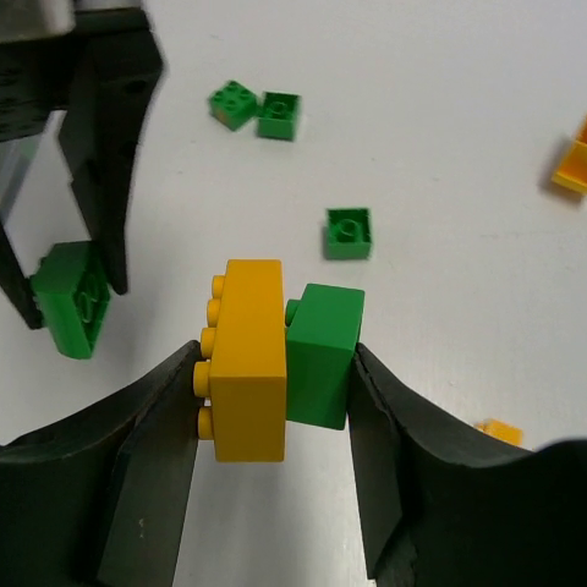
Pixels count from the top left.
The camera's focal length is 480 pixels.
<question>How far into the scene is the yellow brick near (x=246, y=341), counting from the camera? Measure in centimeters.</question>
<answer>It's roughly 12.5 centimeters from the lens.</answer>
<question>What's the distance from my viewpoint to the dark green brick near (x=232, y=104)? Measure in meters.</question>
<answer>The depth is 0.404 meters.</answer>
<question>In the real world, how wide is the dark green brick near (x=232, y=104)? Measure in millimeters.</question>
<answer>It's about 37 millimeters across.</answer>
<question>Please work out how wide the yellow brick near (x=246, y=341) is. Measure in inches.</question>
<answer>Approximately 0.7 inches.</answer>
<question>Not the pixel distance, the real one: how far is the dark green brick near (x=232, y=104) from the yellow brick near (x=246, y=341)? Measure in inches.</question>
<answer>I get 13.1 inches.</answer>
